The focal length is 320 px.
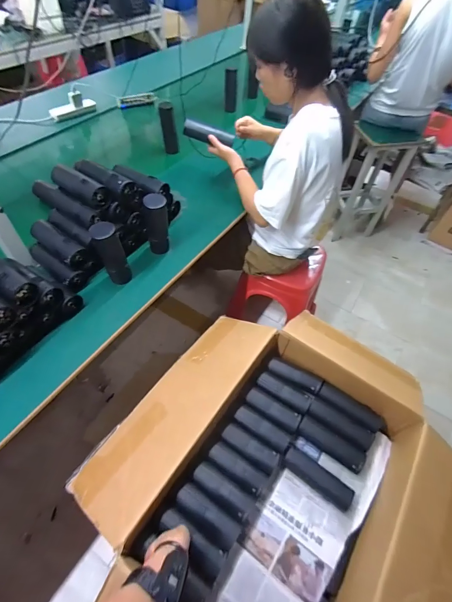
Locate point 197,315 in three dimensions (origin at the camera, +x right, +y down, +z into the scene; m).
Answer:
(-0.147, 0.076, 1.644)

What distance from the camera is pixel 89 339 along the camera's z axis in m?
0.703

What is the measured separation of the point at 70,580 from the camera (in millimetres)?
1004

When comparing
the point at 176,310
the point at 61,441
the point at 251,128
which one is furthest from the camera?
the point at 176,310

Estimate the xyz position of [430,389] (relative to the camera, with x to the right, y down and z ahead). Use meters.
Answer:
(1.068, 0.462, 1.648)

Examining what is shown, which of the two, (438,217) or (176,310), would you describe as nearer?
(176,310)

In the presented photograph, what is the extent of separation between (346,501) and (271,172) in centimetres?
84.4

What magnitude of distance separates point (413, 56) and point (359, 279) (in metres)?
1.055

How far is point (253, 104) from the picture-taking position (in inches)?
59.30

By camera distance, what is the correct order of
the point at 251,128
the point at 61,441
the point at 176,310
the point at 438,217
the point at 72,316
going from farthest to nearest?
1. the point at 438,217
2. the point at 176,310
3. the point at 61,441
4. the point at 251,128
5. the point at 72,316

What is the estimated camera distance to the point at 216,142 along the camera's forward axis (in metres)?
1.009

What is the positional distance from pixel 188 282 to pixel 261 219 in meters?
0.733

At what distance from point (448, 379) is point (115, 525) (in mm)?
1661

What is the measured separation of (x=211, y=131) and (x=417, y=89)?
3.623 feet

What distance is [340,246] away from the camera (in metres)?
2.067

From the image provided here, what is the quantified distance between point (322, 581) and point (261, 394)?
38.6 cm

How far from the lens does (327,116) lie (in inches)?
32.05

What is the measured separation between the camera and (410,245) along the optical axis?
1912 millimetres

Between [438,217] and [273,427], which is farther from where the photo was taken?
[438,217]

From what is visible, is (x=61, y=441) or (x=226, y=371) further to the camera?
(x=61, y=441)

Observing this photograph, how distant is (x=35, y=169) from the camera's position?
1315 millimetres

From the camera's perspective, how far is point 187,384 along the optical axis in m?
0.782

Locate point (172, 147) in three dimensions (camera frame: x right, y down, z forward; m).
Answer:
(-0.209, -0.597, 1.225)
